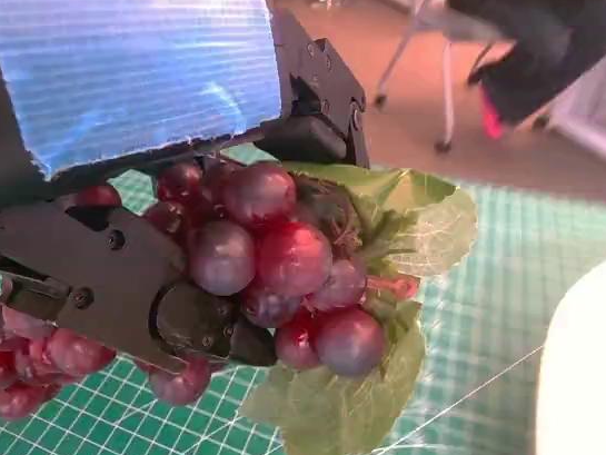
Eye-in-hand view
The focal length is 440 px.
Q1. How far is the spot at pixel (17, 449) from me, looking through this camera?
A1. Estimated at 18.2 centimetres.

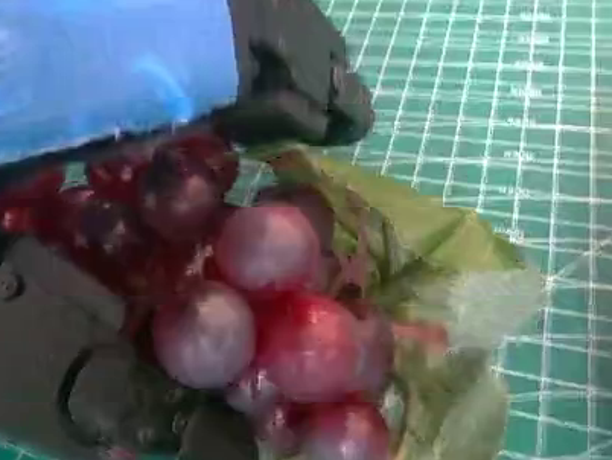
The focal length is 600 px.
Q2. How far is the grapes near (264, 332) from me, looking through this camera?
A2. Estimated at 9.7 centimetres.

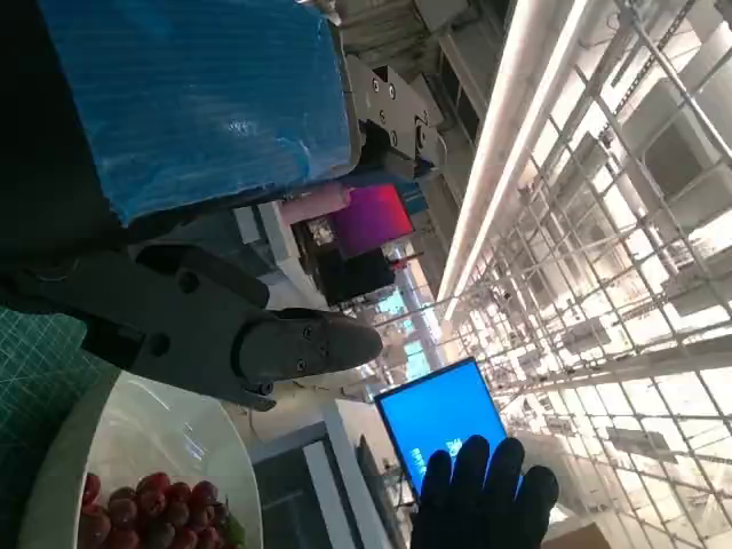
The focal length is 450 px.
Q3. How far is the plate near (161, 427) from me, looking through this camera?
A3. Estimated at 38.3 centimetres.

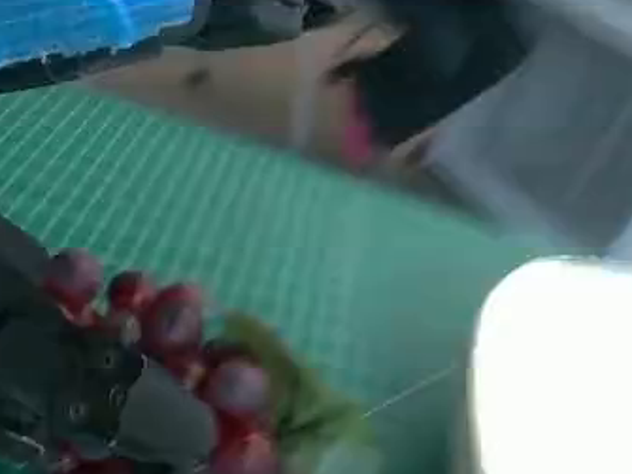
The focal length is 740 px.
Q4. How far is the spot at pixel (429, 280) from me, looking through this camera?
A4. Estimated at 40.0 centimetres.

